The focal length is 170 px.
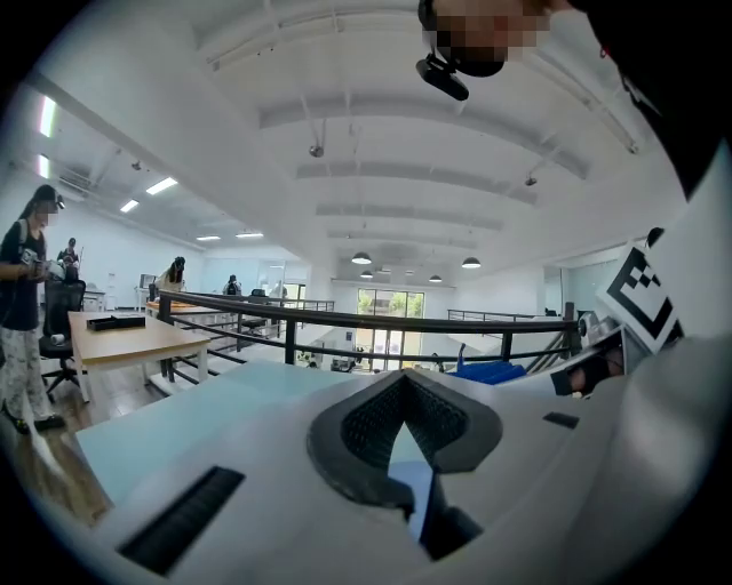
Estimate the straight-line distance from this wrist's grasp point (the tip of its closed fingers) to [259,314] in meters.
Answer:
1.148

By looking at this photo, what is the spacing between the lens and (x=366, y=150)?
2.614m

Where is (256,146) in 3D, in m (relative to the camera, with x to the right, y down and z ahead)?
(-1.691, -2.235, 2.004)

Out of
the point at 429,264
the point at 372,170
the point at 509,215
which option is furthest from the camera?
the point at 429,264

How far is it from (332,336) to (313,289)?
9.440 feet

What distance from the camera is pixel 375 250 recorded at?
20.568 ft

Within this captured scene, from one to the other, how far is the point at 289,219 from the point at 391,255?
384.7 cm

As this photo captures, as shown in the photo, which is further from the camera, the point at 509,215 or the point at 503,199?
the point at 509,215

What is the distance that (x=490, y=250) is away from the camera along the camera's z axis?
4747 millimetres

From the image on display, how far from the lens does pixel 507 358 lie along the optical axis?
2.917ft

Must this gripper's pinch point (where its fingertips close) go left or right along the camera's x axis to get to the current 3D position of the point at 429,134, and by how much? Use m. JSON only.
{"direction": "right", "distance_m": 1.047}

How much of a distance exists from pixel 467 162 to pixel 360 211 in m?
2.825

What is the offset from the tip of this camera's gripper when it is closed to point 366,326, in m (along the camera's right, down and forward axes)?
(0.012, 0.177, 0.872)

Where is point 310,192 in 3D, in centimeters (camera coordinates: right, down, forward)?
(-131.2, -236.0, 386.7)

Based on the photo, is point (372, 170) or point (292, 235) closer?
point (372, 170)

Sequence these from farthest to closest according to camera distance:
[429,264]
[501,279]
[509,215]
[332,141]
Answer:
1. [429,264]
2. [501,279]
3. [509,215]
4. [332,141]

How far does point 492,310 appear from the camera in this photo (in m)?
4.635

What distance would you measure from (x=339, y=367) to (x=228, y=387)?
798.8 centimetres

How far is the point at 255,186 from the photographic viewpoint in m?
2.271

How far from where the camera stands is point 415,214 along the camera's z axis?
171.43 inches

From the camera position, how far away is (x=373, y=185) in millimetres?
3527

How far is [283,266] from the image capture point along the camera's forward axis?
5391 millimetres

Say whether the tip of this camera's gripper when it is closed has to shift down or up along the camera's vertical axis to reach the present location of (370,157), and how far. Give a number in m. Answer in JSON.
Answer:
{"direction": "up", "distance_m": 2.510}

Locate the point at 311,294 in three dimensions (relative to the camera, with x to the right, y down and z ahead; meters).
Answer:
(-1.738, 0.251, 5.643)

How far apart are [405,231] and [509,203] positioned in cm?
306.7

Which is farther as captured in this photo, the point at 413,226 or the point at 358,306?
the point at 358,306

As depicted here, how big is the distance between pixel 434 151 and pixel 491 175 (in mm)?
1360
